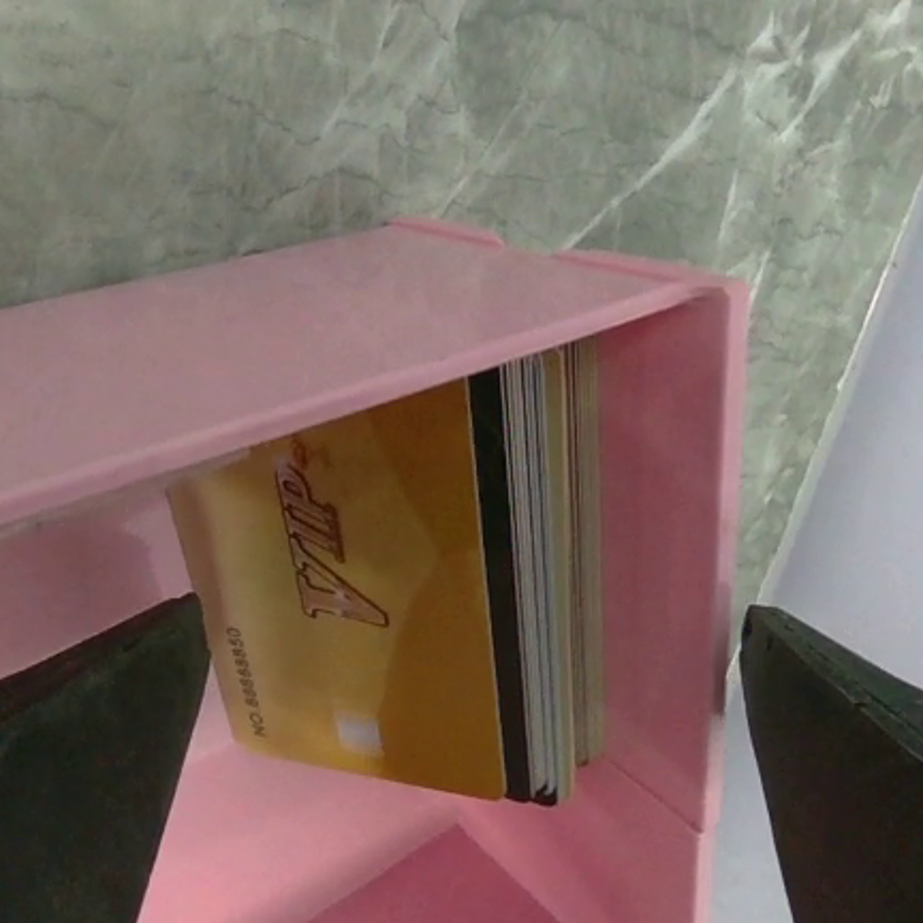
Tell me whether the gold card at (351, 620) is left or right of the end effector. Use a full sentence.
In this image, the gold card at (351, 620) sits on the gripper's left.
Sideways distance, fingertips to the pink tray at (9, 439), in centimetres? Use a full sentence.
The lateral offset of the pink tray at (9, 439) from the gripper fingertips is 4.2 cm left.
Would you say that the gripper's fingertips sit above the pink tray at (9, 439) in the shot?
No.
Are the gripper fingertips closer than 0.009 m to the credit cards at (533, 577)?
No
